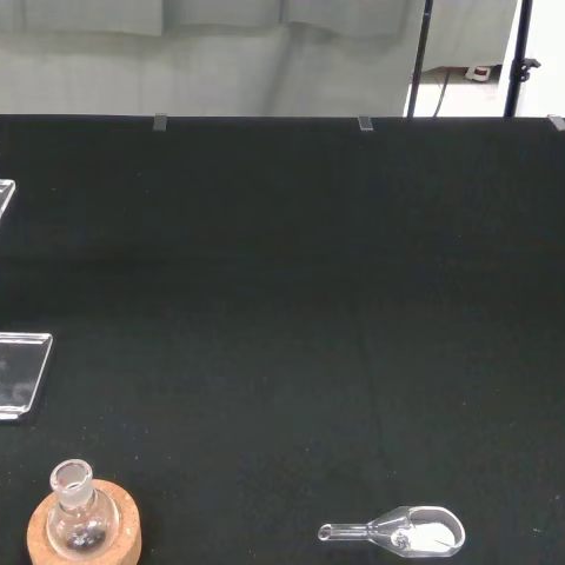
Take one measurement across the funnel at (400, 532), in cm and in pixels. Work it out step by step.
Actual span ≈ 10.7 cm
Endpoints: (318, 532), (464, 532)
Span in pixels = 464 - 318 = 146 px
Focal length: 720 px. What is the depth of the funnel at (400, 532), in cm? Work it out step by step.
Distance = focal length × actual span / span in pixels = 720 × 10.7 / 146 = 52.8 cm
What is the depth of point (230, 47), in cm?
138.7
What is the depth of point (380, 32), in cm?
137.8
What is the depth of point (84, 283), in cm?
76.4
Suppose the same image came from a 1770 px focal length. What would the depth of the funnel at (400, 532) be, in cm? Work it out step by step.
Distance = focal length × actual span / span in pixels = 1770 × 10.7 / 146 = 129.7 cm
